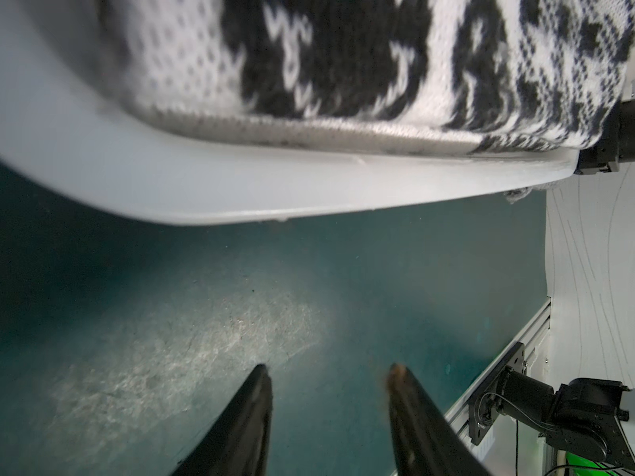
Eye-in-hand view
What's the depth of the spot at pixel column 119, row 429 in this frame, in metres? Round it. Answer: 0.13 metres.
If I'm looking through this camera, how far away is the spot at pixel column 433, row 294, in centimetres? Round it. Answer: 28 centimetres, roughly.
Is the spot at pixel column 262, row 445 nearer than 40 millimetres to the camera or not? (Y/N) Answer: N
